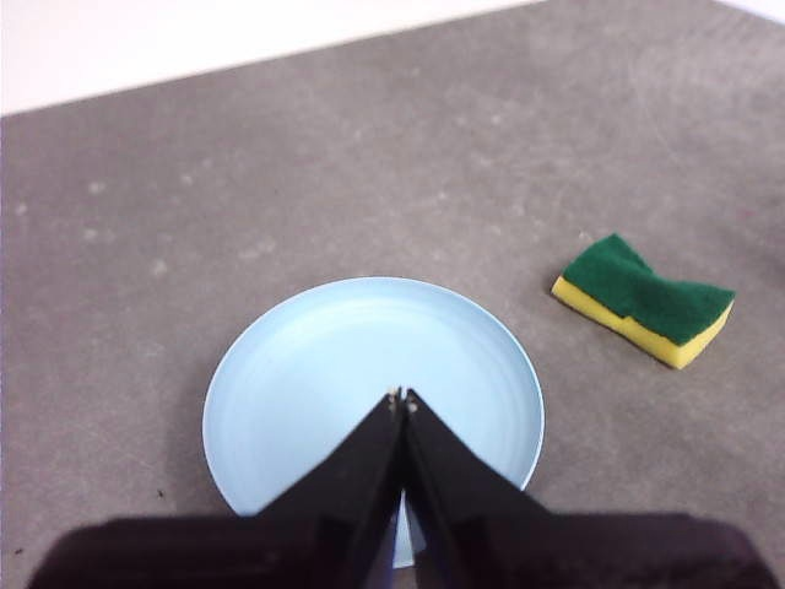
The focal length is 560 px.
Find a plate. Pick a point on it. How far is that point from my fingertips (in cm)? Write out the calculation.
Where the fingertips would meet: at (406, 429), depth ~ 12.3 cm
Plate: at (314, 362), depth ~ 37.6 cm
Forward = object depth - fingertip depth = 37.6 - 12.3 = 25.3 cm
Right of the fingertips ~ -6.0 cm
Down from the fingertips ~ 1.6 cm
Distance = sqrt(forward**2 + right**2 + down**2) = sqrt(25.3**2 + (-6.0)**2 + 1.6**2) = 26.1 cm
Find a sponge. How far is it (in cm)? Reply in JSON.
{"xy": [671, 318], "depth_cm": 37.4}
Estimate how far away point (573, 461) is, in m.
0.33
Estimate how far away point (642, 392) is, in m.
0.37
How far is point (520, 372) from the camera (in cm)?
35.9
